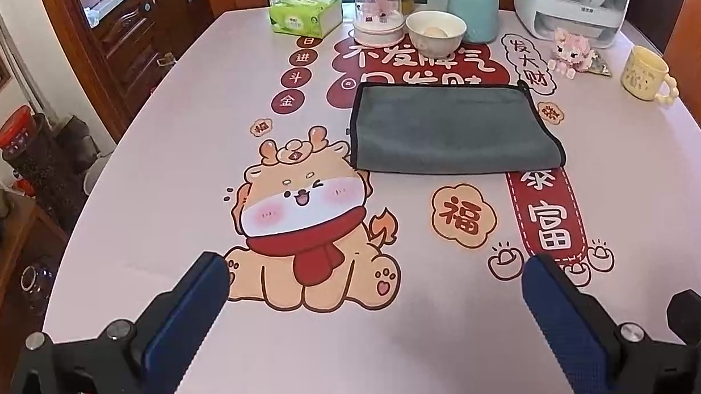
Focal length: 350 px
How wide must the gripper open to fit around the white bowl @ (435, 32) in mm? 97 mm
Looking at this photo, what's the depth of the white bowl @ (435, 32) in mm? 630 mm
From the camera's point of view, which is nearer: the pink plush toy or the grey towel? The grey towel
What's the distance to the tissue box @ (299, 17) from the camera position in mm? 671 mm
